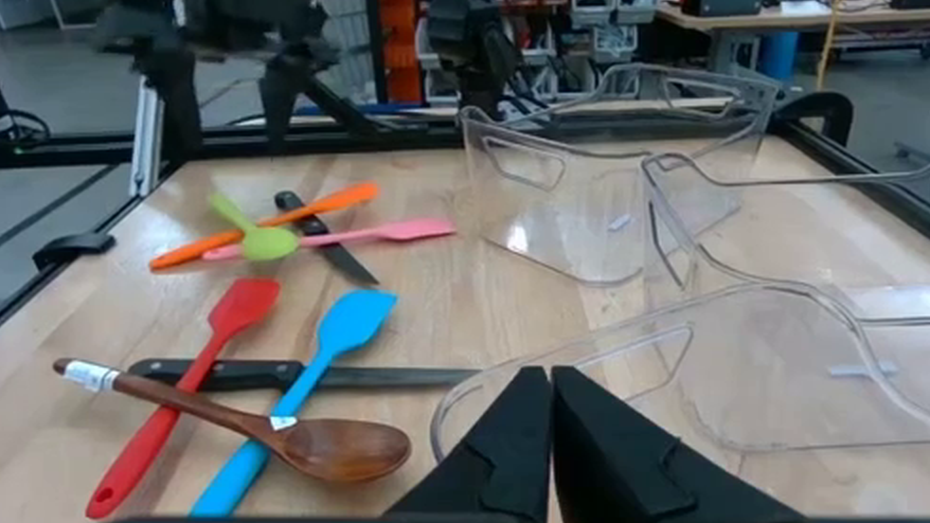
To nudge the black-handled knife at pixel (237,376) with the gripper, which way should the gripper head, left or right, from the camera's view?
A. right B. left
B. left
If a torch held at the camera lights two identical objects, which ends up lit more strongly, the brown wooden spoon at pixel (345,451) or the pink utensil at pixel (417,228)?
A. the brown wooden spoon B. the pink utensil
A. the brown wooden spoon
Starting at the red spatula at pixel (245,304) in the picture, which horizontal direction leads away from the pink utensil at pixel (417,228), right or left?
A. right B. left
B. left
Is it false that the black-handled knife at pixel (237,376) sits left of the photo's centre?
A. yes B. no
B. no
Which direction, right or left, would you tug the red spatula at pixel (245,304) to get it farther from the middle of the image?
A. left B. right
A. left
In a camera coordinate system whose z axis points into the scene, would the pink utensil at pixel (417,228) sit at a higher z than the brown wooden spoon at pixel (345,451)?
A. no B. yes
B. yes
